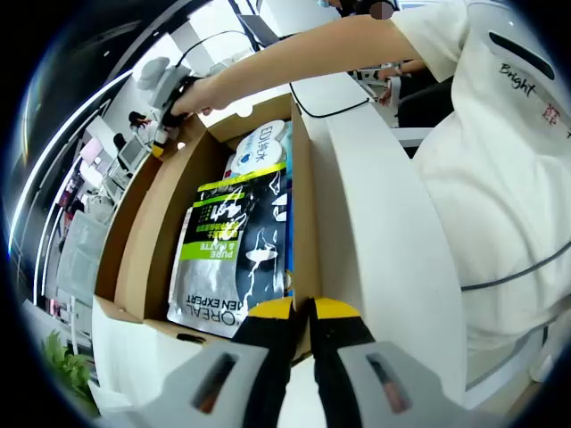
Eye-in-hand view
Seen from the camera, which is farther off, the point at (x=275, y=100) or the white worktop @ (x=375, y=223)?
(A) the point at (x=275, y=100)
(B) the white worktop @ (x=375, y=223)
(A) the point at (x=275, y=100)

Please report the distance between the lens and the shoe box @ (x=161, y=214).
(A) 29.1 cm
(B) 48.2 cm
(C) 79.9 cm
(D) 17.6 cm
(D) 17.6 cm

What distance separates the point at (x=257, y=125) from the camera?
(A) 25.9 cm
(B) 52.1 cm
(A) 25.9 cm

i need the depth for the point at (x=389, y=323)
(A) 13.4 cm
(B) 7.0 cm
(A) 13.4 cm

